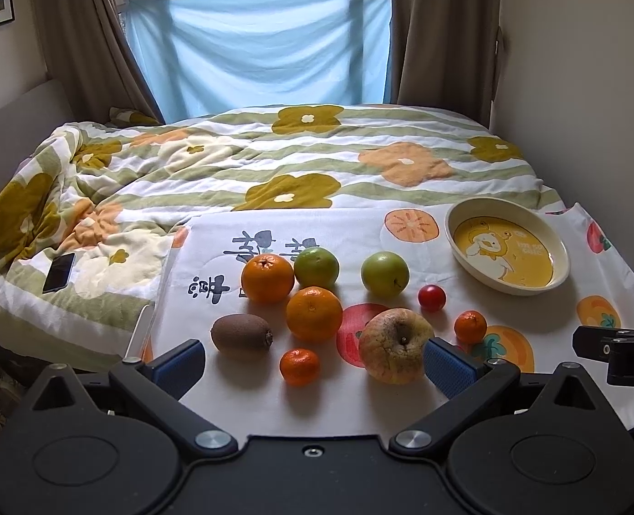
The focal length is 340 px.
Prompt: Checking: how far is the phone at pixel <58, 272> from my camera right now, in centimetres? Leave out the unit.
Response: 67.9

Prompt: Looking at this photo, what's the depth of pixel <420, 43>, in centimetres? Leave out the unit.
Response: 124.6

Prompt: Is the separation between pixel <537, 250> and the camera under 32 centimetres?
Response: no

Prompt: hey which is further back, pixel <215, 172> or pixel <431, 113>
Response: pixel <431, 113>

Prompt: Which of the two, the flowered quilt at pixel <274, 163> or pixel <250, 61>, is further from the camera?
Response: pixel <250, 61>

